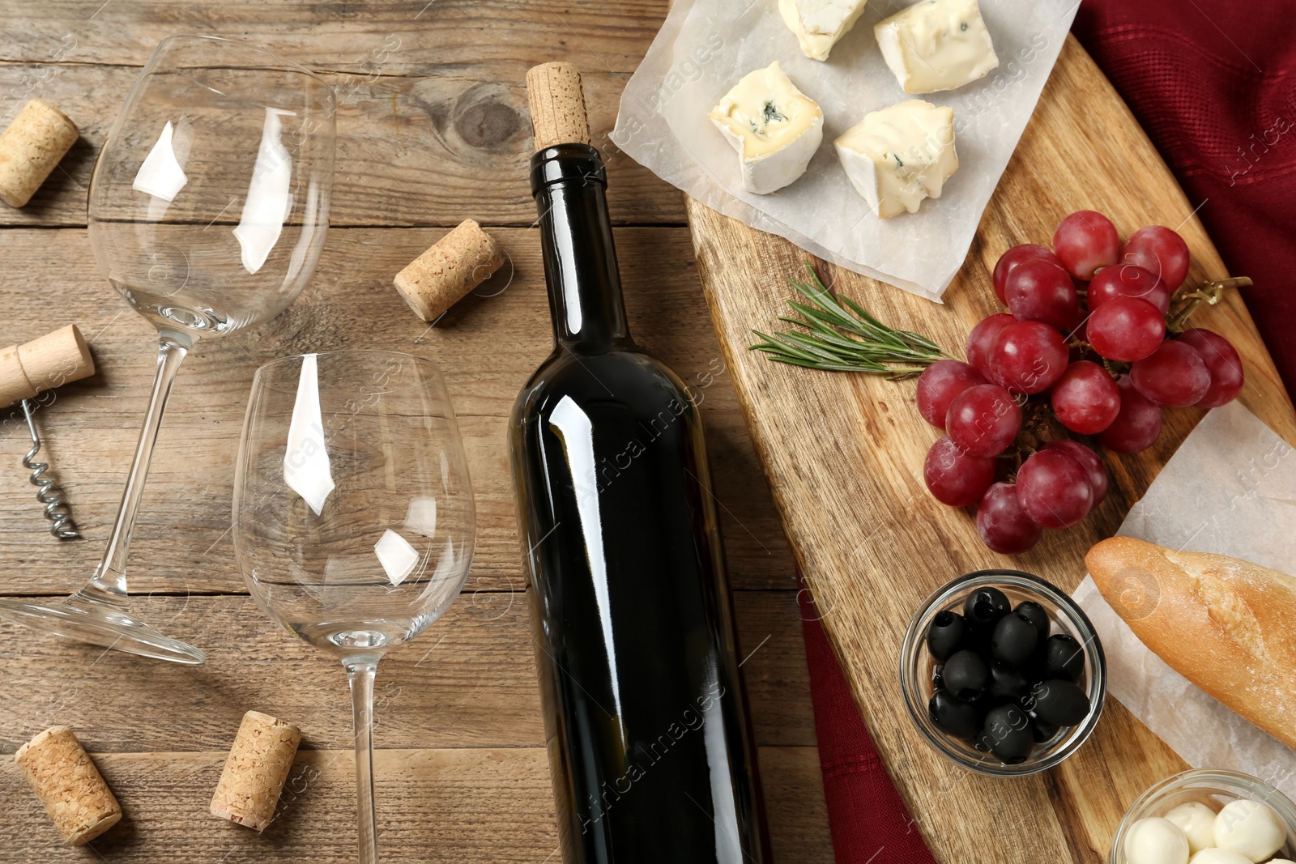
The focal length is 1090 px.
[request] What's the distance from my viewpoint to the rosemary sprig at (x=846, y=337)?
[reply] ~462mm.
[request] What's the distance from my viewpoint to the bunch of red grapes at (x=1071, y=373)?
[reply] ~416mm.
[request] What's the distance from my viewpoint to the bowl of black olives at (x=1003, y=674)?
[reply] ~389mm.
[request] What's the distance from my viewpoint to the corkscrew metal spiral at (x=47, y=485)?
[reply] ~471mm.
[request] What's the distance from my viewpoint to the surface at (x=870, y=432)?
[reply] ~456mm.
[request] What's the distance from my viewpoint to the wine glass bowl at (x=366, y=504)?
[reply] ~381mm.
